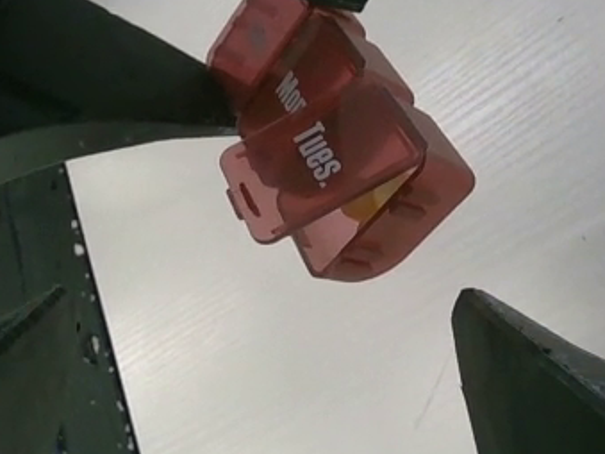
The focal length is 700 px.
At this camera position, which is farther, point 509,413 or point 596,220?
point 596,220

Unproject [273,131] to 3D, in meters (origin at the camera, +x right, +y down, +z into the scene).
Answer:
(-0.007, -0.023, 0.169)

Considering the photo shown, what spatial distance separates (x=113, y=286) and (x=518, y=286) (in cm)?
24.8

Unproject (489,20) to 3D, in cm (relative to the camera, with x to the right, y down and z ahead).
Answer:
(8.0, -8.8, 29.9)

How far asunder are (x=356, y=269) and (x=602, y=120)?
0.156m

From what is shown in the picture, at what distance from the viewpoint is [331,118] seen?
0.155m

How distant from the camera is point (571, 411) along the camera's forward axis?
0.094 m

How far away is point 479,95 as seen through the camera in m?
0.297

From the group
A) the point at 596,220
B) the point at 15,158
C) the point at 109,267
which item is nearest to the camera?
the point at 15,158

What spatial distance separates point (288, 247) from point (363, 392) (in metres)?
0.080

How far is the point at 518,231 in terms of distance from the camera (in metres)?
0.278

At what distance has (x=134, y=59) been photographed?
0.184 m

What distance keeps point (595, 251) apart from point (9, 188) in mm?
407

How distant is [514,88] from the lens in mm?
288

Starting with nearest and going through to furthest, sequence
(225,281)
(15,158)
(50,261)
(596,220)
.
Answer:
(15,158) → (596,220) → (225,281) → (50,261)

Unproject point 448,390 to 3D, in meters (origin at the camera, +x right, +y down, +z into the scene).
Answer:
(0.059, 0.066, 0.286)

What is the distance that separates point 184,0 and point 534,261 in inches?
10.58

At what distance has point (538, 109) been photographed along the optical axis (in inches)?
11.05

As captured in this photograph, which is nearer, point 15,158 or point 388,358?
point 15,158

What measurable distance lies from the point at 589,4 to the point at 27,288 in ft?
1.252

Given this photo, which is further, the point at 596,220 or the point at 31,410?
the point at 596,220

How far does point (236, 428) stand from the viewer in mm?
348

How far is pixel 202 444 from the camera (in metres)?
0.361
